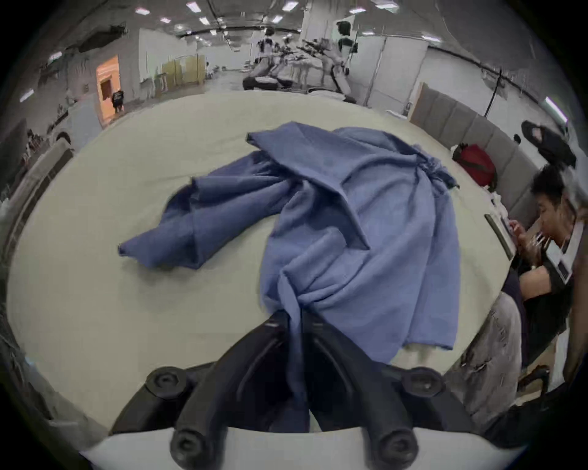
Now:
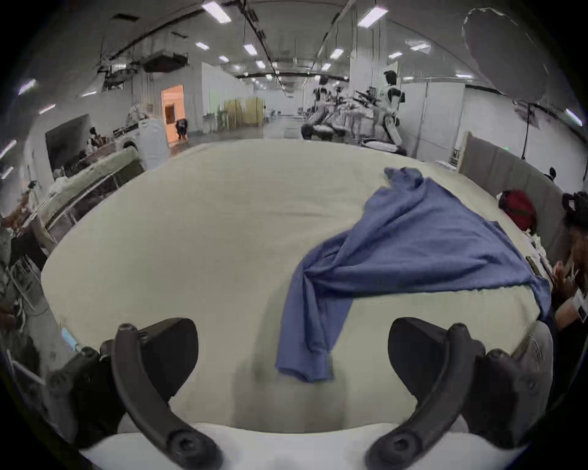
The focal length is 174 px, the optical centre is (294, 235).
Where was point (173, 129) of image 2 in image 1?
[109, 104]
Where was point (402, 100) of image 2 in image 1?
[354, 50]
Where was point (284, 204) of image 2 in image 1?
[156, 169]
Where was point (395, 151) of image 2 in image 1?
[343, 99]
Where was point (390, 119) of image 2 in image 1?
[339, 68]
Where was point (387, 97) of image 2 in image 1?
[337, 47]
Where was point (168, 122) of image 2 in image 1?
[104, 98]
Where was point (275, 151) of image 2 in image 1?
[188, 107]
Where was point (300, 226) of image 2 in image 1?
[158, 194]
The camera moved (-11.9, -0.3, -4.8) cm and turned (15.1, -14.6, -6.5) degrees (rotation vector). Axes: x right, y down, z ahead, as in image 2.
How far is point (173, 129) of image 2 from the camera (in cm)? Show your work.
Match in image 1: (109, 104)
Lens distortion: too large to triangulate
Depth by eye ≈ 490.2 cm
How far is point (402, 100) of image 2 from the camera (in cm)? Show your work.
Match in image 1: (354, 50)
Lens distortion: too large to triangulate
Depth by eye ≈ 167.2 cm
